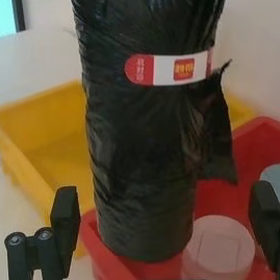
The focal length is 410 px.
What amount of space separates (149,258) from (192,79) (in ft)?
0.27

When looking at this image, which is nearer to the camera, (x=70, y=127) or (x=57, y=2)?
(x=70, y=127)

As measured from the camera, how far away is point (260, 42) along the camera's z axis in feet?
1.40

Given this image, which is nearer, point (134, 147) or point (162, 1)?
point (162, 1)

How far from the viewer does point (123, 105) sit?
137 mm

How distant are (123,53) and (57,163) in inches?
14.19

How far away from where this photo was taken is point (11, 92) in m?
0.58

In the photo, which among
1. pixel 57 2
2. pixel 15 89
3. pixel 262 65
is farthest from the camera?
pixel 57 2

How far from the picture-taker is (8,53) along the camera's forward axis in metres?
0.67

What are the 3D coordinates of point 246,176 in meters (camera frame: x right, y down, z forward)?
(0.118, 0.040, 0.459)

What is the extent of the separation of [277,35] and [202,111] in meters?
0.30

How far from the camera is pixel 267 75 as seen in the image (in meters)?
0.44

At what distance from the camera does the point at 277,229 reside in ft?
0.50

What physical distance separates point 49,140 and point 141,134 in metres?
0.37

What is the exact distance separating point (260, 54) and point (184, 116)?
12.84 inches

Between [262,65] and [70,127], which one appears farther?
[70,127]

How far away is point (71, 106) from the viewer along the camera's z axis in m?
0.49

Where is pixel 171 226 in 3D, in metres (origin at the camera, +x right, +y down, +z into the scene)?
(0.013, 0.034, 0.168)

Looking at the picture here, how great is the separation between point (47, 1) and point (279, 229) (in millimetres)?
732

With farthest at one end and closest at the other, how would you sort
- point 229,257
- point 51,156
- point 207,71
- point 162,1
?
point 51,156 → point 229,257 → point 207,71 → point 162,1

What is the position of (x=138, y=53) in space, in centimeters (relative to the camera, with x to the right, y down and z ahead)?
(0.0, -2.7, 12.5)

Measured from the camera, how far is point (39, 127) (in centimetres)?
47.6

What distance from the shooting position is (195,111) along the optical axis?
0.463 feet
